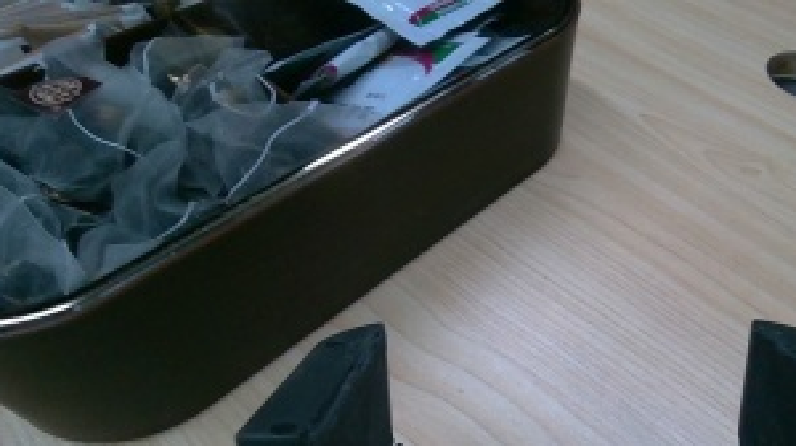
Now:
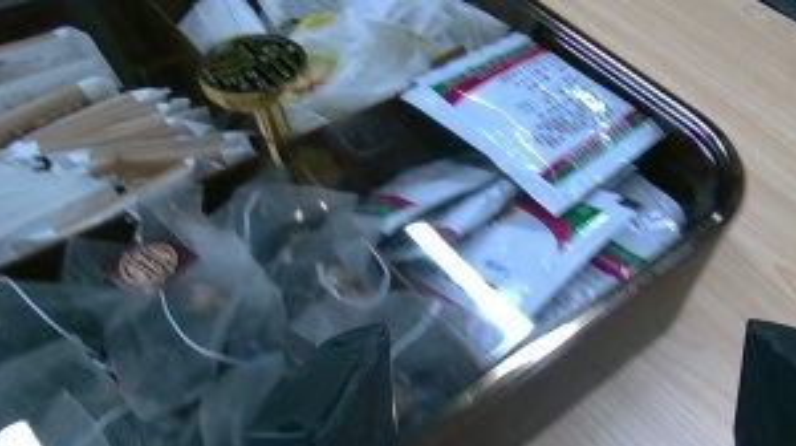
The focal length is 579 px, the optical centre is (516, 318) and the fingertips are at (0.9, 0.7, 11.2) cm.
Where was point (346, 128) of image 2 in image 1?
[236, 2]
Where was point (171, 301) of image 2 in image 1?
[78, 114]
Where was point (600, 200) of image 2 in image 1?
[462, 37]
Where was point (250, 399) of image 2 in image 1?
[152, 176]
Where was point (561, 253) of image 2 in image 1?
[427, 74]
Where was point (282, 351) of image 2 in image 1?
[180, 140]
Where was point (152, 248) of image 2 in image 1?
[59, 80]
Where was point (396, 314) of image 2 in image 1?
[279, 114]
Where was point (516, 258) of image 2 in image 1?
[390, 87]
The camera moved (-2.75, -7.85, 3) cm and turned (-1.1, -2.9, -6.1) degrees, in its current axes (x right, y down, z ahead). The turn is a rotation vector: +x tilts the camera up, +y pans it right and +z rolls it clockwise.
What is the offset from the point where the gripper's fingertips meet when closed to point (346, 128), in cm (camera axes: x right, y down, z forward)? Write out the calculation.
Match in image 1: (236, 2)
Lens distortion: small
Corrected for the turn = (236, 2) rotated by (1.1, 2.9, 6.1) degrees = (303, -32)
Shift in y = -32 - 128 = -160 px
Pixels from centre = -32 - 318 = -350 px
Depth = (focal length * move down - pixels from centre * move ahead) / shift = (579 * (-7.85) - (-350) * 3) / (-160) = (-4545.15 - (-1050)) / (-160) = -3495.15 / (-160) = 21.8 cm
Right of the camera = (x - centre x) * depth / focal length = (346 - 516) * 21.8 / 579 = -6.4 cm
Down from the camera = (y - centre y) * depth / focal length = (128 - 318) * 21.8 / 579 = -7.2 cm
Offset = (right, down, depth) - fingertips = (-6.4, -7.2, 21.8) - (0.9, 0.7, 11.2) = (-7.3, -7.9, 10.6) cm
Between the fingers? no
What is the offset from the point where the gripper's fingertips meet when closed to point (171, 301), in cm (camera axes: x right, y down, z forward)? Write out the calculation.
Match in image 1: (78, 114)
Lens distortion: small
Corrected for the turn = (78, 114) rotated by (1.1, 2.9, 6.1) degrees = (143, 66)
Shift in y = 66 - 301 = -235 px
Pixels from centre = 66 - 318 = -252 px
Depth = (focal length * move down - pixels from centre * move ahead) / shift = (579 * (-7.85) - (-252) * 3) / (-235) = (-4545.15 - (-756)) / (-235) = -3789.15 / (-235) = 16.1 cm
Right of the camera = (x - centre x) * depth / focal length = (171 - 516) * 16.1 / 579 = -9.6 cm
Down from the camera = (y - centre y) * depth / focal length = (301 - 318) * 16.1 / 579 = -0.5 cm
Offset = (right, down, depth) - fingertips = (-9.6, -0.5, 16.1) - (0.9, 0.7, 11.2) = (-10.5, -1.2, 4.9) cm
Between the fingers? no
